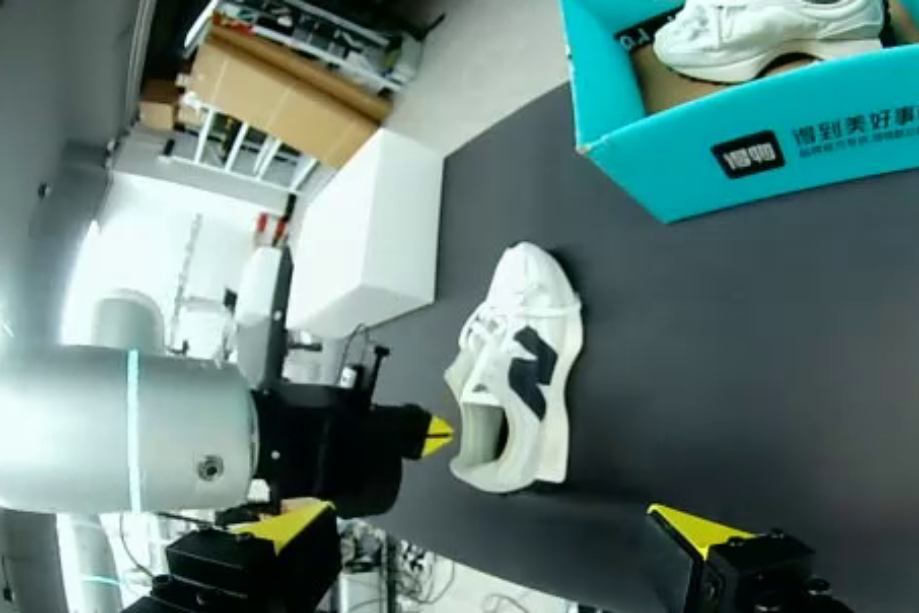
Give an estimate of the distance between the white sneaker at (x=520, y=344) and the teal shoebox at (x=731, y=167). Reply in plain English.
Around 10.8 inches.
How wide must the gripper open to fit around the white sneaker at (x=520, y=344)? Reply in plain English.
I'd estimate 5.0 inches.
wondering how long the white sneaker at (x=520, y=344) is
Reply in plain English.
10.9 inches or so.
Ranking the teal shoebox and the white sneaker at (x=520, y=344) by distance from the camera, which comes out farther? Reply in plain English.
The white sneaker.
